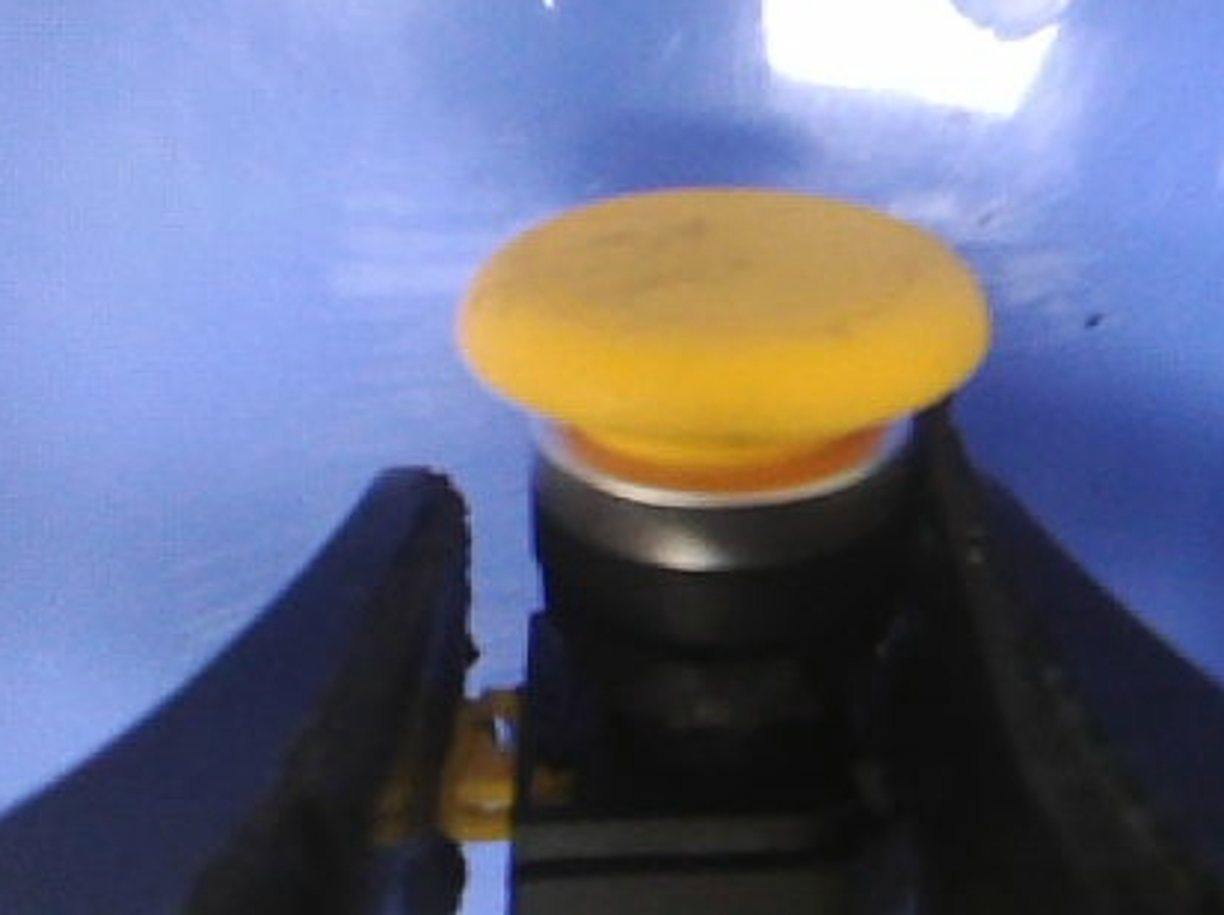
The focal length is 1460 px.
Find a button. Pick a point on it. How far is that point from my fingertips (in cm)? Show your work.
Where the fingertips would meet: pixel (678, 658), depth ≈ 11.6 cm
Button: pixel (721, 333), depth ≈ 10.2 cm
Ahead = object depth − fingertip depth = 10.2 − 11.6 = -1.4 cm
Right of the fingertips ≈ 0.3 cm
Down from the fingertips ≈ -2.7 cm
Total distance = √(ahead² + right² + down²) = √((-1.4)² + 0.3² + (-2.7)²) = 3.1 cm
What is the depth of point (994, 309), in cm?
15.3
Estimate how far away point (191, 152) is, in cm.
15.0
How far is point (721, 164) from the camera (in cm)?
15.0
